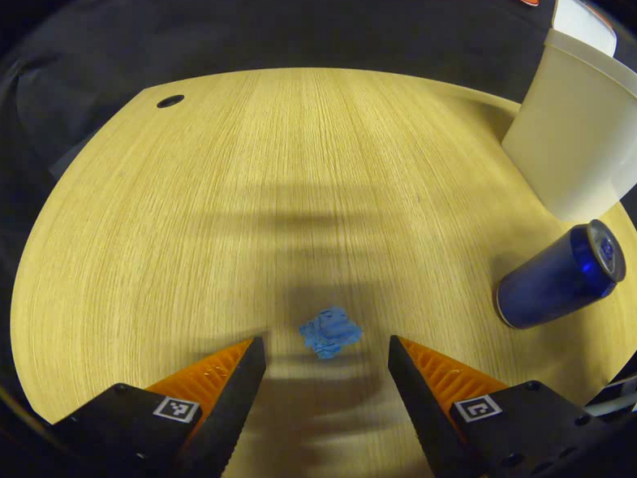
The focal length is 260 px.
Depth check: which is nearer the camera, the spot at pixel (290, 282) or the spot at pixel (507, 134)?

the spot at pixel (290, 282)

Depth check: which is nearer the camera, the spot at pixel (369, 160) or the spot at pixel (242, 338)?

the spot at pixel (242, 338)

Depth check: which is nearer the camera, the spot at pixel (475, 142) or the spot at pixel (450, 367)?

the spot at pixel (450, 367)

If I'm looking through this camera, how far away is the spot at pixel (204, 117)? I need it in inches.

10.8in

